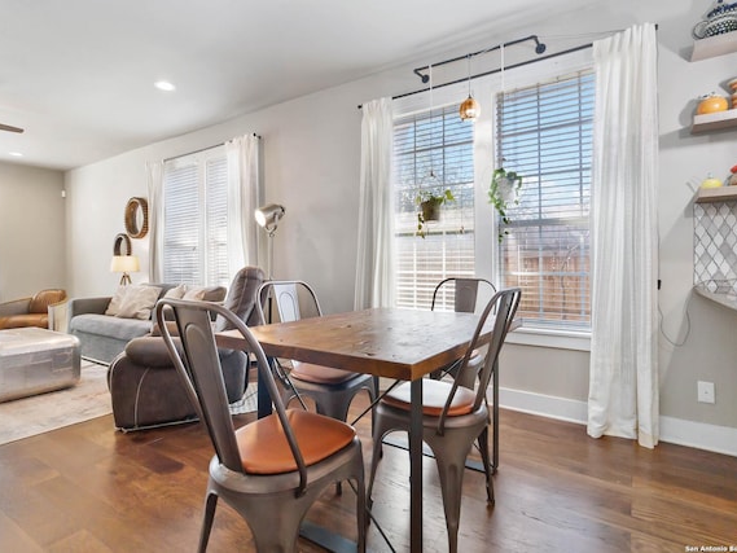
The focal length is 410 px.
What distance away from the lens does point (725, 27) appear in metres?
2.11

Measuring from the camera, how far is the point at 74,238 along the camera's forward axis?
698cm

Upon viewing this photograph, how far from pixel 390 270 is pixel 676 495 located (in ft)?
7.33

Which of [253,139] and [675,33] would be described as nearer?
[675,33]

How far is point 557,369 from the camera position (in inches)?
108

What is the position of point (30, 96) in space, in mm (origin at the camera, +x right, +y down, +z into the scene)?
(-3274, -1748, 4068)

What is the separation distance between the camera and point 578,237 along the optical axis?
2.70m

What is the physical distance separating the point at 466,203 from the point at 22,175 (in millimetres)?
7252

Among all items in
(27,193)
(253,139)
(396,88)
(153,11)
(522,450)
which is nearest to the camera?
(522,450)

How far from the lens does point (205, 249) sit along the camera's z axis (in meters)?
4.98

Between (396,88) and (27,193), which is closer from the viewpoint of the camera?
(396,88)

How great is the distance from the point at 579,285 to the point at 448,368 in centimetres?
119

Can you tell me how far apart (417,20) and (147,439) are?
3.26 metres

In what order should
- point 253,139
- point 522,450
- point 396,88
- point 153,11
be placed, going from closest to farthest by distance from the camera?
point 522,450 < point 153,11 < point 396,88 < point 253,139

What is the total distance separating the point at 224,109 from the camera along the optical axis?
4.44 metres

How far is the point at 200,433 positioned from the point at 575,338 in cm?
251

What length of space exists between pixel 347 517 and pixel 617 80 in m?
2.80

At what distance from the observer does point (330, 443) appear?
1269 millimetres

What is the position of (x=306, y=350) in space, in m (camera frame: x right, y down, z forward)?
(-0.20, 0.23, 1.30)

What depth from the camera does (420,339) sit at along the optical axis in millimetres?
1509

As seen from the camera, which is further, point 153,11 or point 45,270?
point 45,270

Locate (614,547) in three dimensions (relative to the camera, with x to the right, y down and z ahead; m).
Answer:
(0.91, 1.00, 1.48)

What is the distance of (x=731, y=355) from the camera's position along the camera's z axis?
7.29ft
